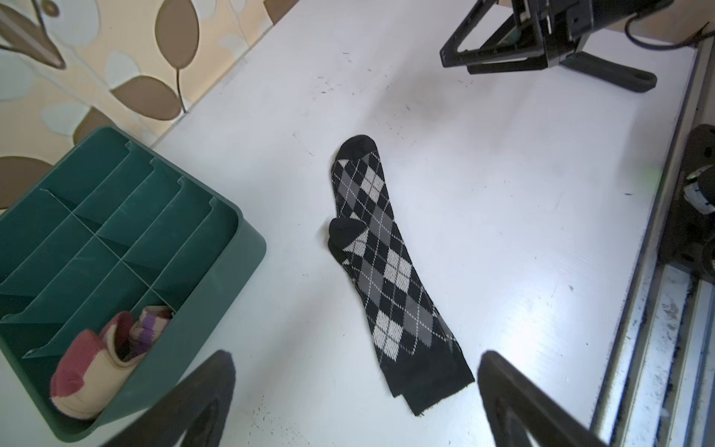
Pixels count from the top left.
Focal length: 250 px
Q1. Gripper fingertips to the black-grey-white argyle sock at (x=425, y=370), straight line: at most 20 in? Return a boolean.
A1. True

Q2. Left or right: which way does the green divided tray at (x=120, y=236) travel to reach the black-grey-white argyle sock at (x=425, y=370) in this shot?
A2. Right

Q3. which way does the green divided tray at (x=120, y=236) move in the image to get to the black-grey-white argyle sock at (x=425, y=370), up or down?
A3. Down

